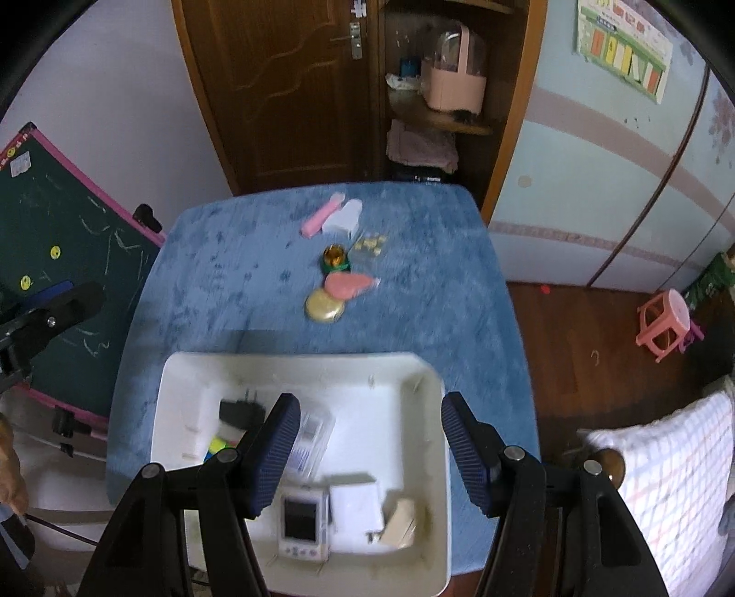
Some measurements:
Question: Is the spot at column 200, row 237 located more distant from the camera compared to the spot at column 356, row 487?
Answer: Yes.

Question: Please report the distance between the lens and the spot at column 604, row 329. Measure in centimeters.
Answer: 106 cm.

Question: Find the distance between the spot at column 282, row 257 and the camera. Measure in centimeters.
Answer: 43 cm.

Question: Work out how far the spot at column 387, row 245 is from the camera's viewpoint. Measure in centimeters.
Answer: 43 cm.

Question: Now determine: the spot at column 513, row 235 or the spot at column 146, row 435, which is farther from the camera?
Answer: The spot at column 513, row 235.

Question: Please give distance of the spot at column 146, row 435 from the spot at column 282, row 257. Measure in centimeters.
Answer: 35 cm.

